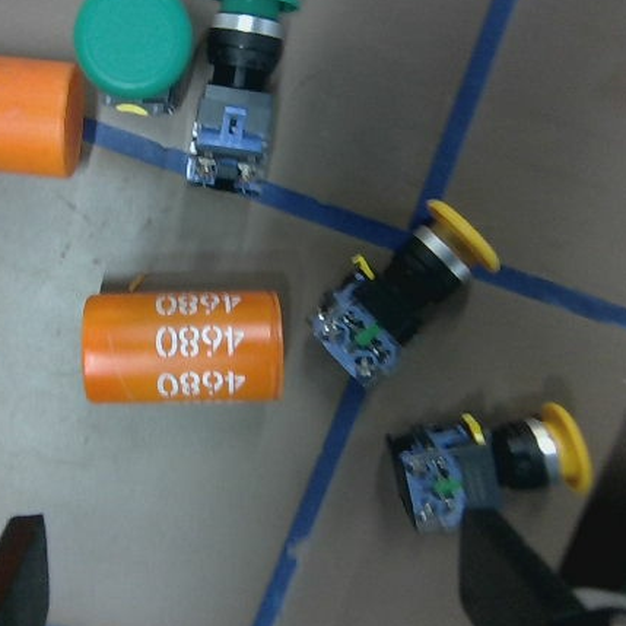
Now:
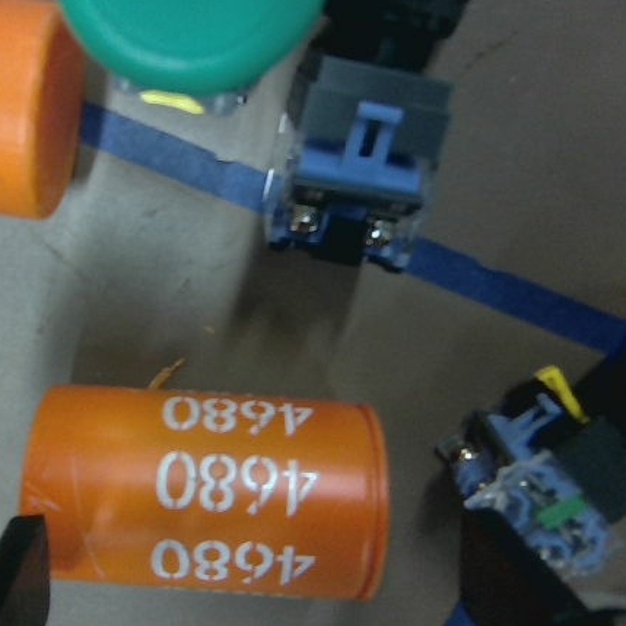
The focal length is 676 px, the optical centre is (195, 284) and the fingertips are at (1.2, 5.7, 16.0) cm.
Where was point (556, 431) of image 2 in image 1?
[363, 290]
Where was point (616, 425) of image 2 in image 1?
[396, 284]
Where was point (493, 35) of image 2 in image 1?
[309, 71]
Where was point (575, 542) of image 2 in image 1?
[379, 354]
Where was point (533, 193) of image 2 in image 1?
[341, 158]
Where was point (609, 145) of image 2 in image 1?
[379, 129]
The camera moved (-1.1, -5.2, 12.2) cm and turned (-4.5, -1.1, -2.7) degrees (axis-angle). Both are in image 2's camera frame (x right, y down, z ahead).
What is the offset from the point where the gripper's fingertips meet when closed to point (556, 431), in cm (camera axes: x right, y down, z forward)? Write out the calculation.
Same point in image 1: (363, 290)
Lens distortion: small
Without the rotation = (363, 290) rotated by (4.5, 1.1, 2.7) degrees = (378, 245)
Shift in y = 245 − 431 = -186 px
Pixels from centre = 245 − 284 = -39 px
Depth = (focal length × move down − pixels from centre × move ahead) / shift = (676 × (-5.2) − (-39) × 12.2) / (-186) = (-3515.2 − (-475.8)) / (-186) = -3039.4 / (-186) = 16.3 cm
Right of the camera = (x − centre x) × depth / focal length = (556 − 195) × 16.3 / 676 = 8.7 cm
Down from the camera = (y − centre y) × depth / focal length = (431 − 284) × 16.3 / 676 = 3.5 cm
From the fingertips = (right, down, depth) − fingertips = (8.7, 3.5, 16.3) − (1.2, 5.7, 16.0) = (7.5, -2.2, 0.3) cm
Between the fingers? no
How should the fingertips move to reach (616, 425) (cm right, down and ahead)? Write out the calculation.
Same point in image 1: (396, 284)
Lens distortion: small
Without the rotation = (396, 284) rotated by (4.5, 1.1, 2.7) degrees = (412, 241)
Shift in x = 412 − 616 = -204 px
Pixels from centre = 412 − 195 = 217 px
Depth = (focal length × move right − pixels from centre × move ahead) / shift = (676 × (-1.1) − 217 × 12.2) / (-204) = (-743.6 − 2647.4) / (-204) = -3391 / (-204) = 16.6 cm
Right of the camera = (x − centre x) × depth / focal length = (616 − 195) × 16.6 / 676 = 10.3 cm
Down from the camera = (y − centre y) × depth / focal length = (425 − 284) × 16.6 / 676 = 3.5 cm
From the fingertips = (right, down, depth) − fingertips = (10.3, 3.5, 16.6) − (1.2, 5.7, 16.0) = (9.1, -2.2, 0.6) cm
Between the fingers? no
